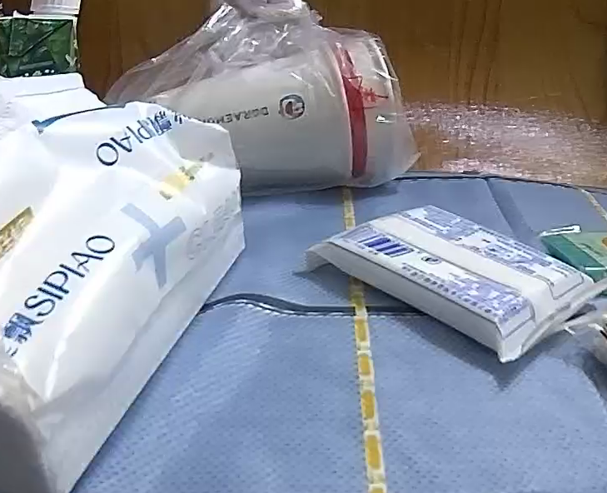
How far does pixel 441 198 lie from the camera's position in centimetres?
34.2

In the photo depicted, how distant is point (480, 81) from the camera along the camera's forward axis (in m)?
0.416

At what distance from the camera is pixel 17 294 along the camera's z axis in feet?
0.471

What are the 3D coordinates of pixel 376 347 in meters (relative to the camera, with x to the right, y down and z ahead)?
(0.025, 0.034, 0.208)

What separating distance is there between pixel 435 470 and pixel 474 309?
0.066 metres

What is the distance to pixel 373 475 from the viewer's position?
6.14 inches

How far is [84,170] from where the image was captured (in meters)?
0.187

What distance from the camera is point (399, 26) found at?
402mm

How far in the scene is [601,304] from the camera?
24.1cm

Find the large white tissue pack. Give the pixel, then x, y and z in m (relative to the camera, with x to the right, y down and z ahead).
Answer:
(32, 297), at (-0.068, 0.011, 0.146)

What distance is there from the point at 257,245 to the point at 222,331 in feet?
0.235

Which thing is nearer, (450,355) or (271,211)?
(450,355)

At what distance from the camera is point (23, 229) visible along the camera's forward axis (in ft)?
0.519

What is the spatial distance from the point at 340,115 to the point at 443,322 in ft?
0.468

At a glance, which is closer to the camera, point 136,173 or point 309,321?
point 136,173

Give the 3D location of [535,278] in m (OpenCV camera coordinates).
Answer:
(0.088, 0.010, 0.225)

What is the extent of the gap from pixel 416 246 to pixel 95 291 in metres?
0.135
